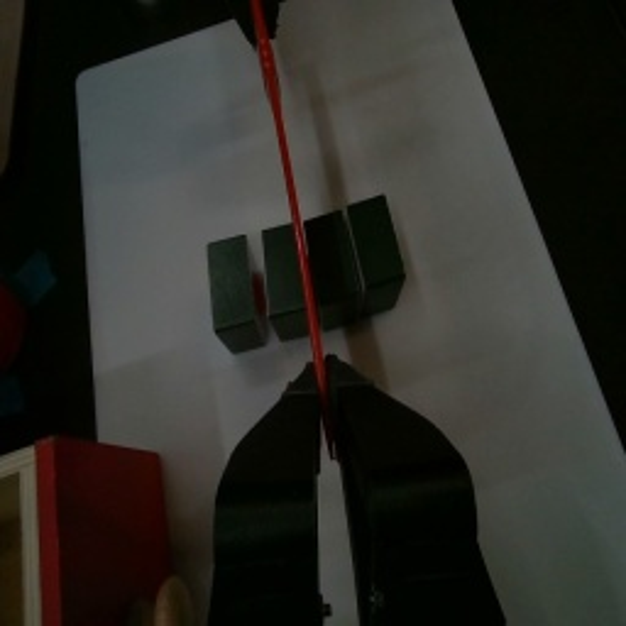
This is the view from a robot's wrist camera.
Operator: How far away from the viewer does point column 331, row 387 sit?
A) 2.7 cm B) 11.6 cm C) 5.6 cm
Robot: B
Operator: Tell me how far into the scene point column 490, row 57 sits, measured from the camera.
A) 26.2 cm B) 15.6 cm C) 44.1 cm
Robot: A
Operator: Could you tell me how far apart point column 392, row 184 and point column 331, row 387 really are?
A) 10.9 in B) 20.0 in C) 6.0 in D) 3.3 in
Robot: C
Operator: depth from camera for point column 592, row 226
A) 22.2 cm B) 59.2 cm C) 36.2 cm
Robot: A
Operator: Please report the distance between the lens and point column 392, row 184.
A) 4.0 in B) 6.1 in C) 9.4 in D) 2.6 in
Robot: C
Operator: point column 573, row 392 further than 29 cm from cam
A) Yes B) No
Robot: B
